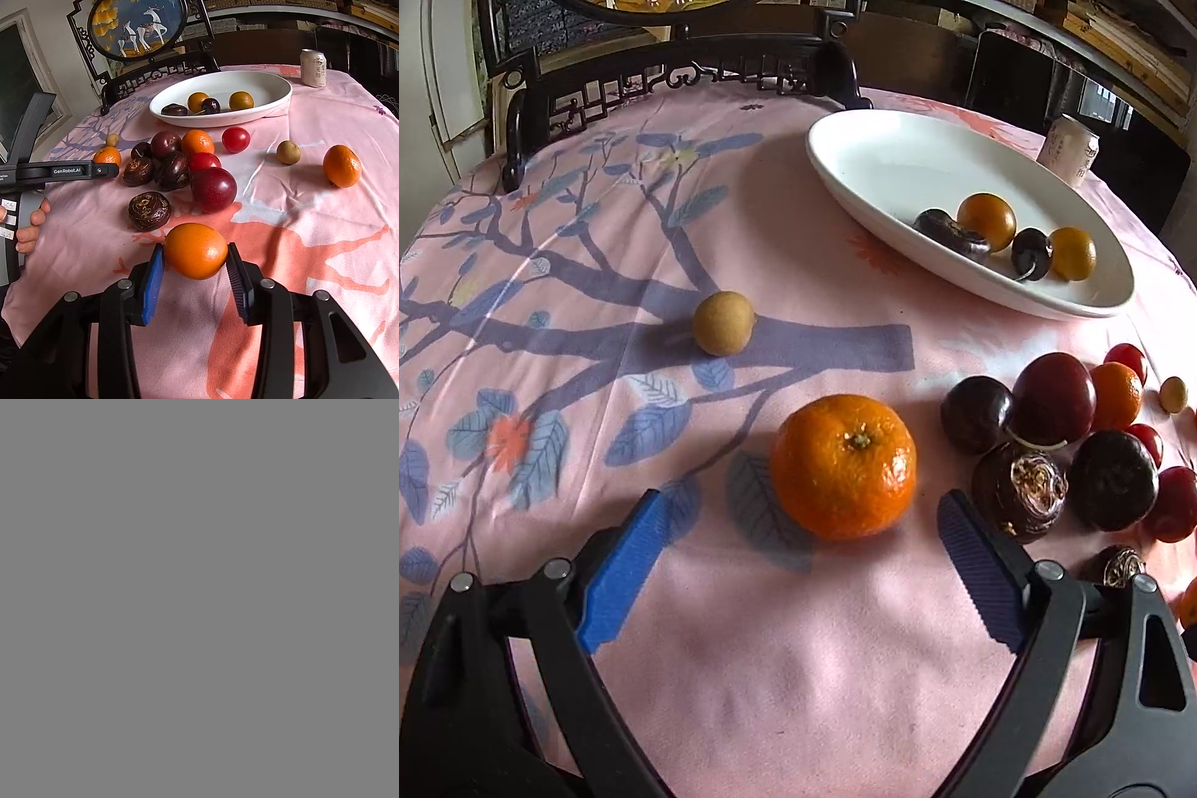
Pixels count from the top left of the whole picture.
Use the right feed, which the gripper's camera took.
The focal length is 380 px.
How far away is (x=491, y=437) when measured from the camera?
121 mm

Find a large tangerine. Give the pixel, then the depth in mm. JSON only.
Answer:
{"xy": [844, 465], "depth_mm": 100}

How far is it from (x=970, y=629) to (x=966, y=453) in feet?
0.219

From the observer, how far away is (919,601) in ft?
0.357

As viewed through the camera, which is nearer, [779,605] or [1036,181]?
[779,605]

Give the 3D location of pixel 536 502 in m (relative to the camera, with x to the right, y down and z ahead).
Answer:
(-0.096, 0.039, 0.111)

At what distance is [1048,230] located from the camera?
236 millimetres

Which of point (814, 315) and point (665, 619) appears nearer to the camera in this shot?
point (665, 619)

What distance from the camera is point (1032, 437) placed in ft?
0.428

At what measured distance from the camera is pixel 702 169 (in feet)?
0.736

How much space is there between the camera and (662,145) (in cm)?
24.9

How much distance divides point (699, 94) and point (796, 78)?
120mm

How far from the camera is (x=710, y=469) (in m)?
0.127

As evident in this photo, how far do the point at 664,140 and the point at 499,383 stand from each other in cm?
24.8

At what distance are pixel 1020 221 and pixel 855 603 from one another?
0.289 metres

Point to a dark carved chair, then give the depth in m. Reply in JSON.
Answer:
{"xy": [680, 80], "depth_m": 0.280}

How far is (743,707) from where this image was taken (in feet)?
0.284

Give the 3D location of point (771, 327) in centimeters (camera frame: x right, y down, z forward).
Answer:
(-1.2, -3.1, 16.0)

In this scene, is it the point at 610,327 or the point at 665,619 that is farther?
the point at 610,327
